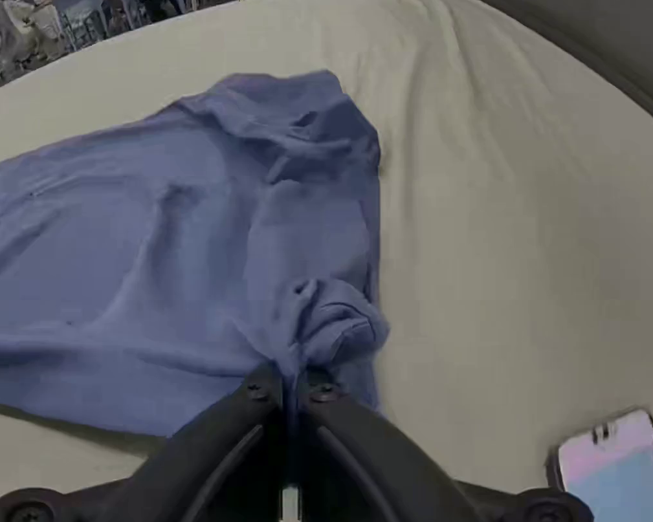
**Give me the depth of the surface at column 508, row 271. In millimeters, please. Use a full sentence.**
The surface at column 508, row 271 sits 255 millimeters from the camera.

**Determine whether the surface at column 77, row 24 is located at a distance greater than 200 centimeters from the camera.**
Yes

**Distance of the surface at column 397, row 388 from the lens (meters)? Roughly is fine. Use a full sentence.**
The camera sees the surface at column 397, row 388 at a depth of 0.22 meters.

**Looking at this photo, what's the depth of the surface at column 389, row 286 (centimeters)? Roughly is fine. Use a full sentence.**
The distance between the lens and the surface at column 389, row 286 is 26 centimeters.

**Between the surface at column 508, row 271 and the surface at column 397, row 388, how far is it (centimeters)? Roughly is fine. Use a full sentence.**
The distance separating the surface at column 397, row 388 and the surface at column 508, row 271 is roughly 12 centimeters.

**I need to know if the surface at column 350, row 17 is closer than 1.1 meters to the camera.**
Yes

